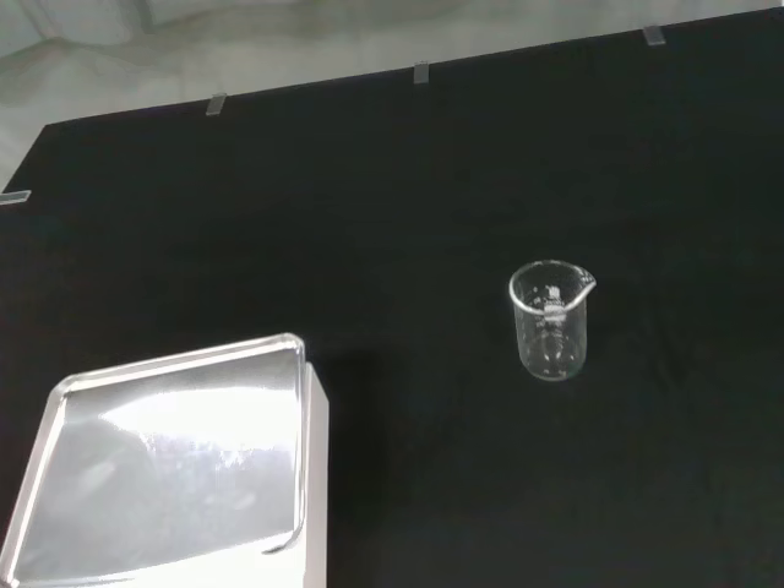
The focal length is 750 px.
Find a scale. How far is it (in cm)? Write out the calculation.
Position in the image: (172, 473)
Edges: (28, 461), (309, 461)
Apparent size = 309 − 28 = 281 px
Real size ≈ 19.1 cm
Depth = focal length × real size / apparent size = 750 × 19.1 / 281 = 51.0 cm
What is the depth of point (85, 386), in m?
0.53
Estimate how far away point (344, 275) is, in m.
0.68
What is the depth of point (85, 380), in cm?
53.5
